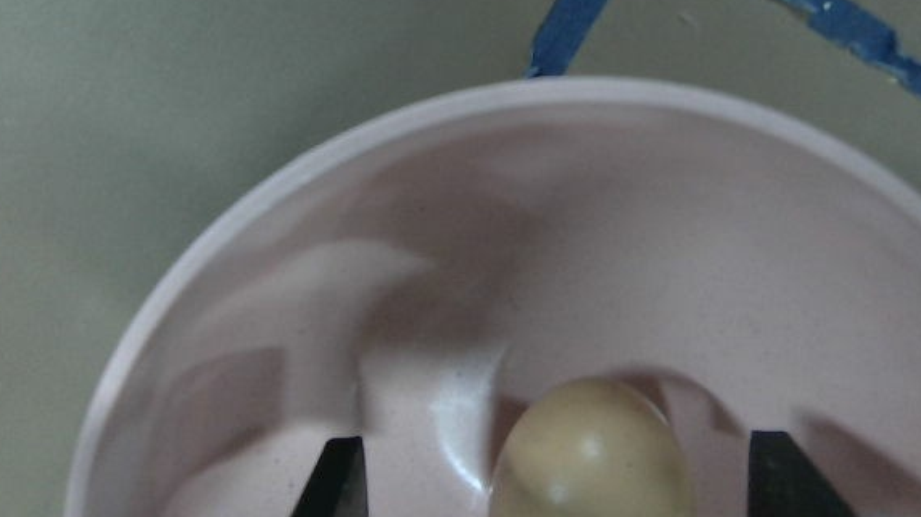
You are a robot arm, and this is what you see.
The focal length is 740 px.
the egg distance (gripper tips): 1.8 cm
